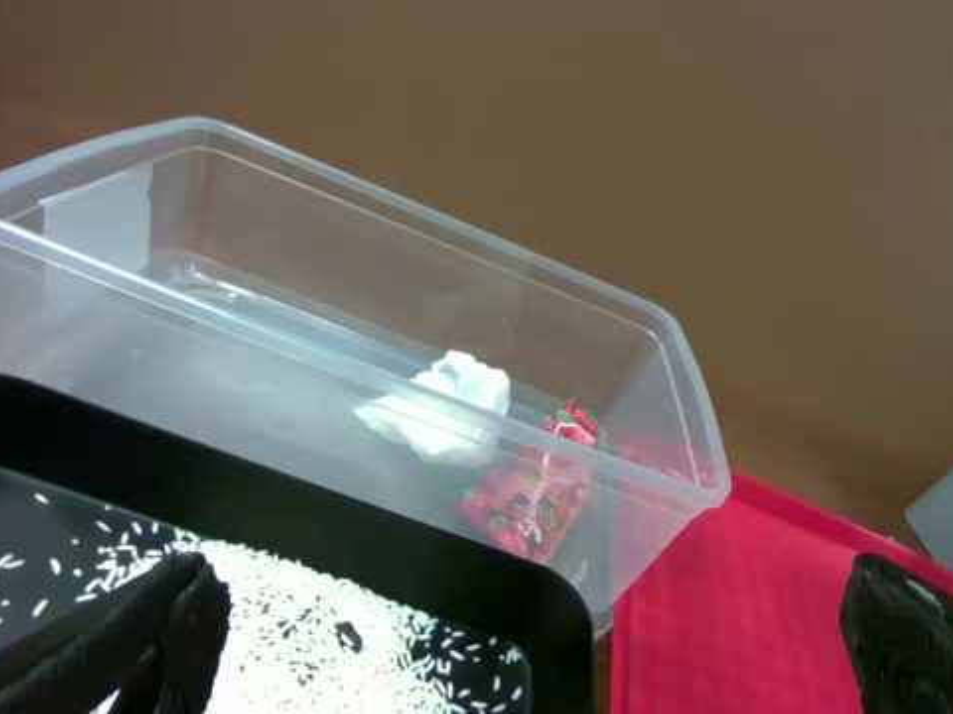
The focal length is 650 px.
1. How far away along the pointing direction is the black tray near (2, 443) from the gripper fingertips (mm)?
The black tray near (2, 443) is 142 millimeters ahead.
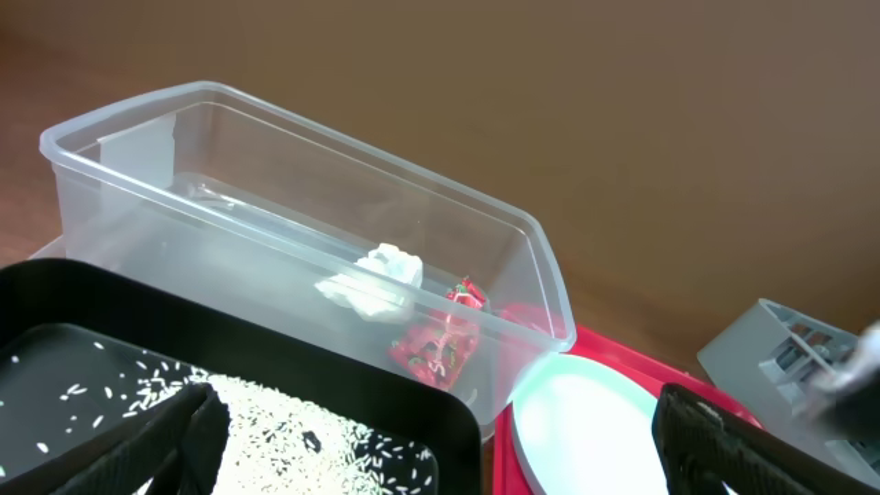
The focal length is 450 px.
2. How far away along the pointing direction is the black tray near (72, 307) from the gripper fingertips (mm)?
The black tray near (72, 307) is 142 millimeters ahead.
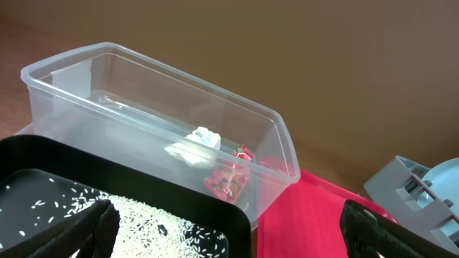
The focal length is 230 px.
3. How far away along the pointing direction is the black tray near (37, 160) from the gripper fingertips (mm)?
The black tray near (37, 160) is 142 millimeters ahead.
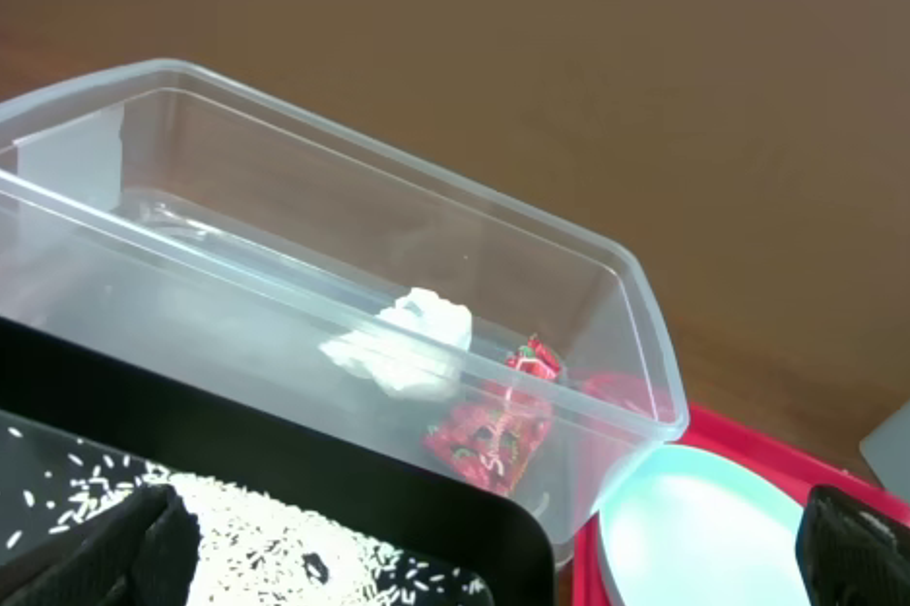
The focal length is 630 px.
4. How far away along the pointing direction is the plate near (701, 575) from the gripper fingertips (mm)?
The plate near (701, 575) is 169 millimeters ahead.
